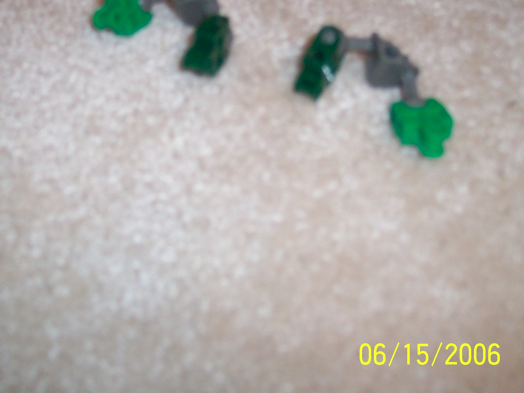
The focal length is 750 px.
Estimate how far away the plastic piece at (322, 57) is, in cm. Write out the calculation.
Edge pixels: (336, 27), (307, 93)
Real span ≈ 3.5 cm
Span in pixels = √((336 - 307)² + (93 - 27)²) = 72 px
Depth = focal length × real span / span in pixels = 750 × 3.5 / 72 = 36.5 cm
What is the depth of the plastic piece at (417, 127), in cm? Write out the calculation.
Edge pixels: (390, 120), (452, 120)
Real span ≈ 2.8 cm
Span in pixels = 452 - 390 = 62 px
Depth = focal length × real span / span in pixels = 750 × 2.8 / 62 = 33.9 cm
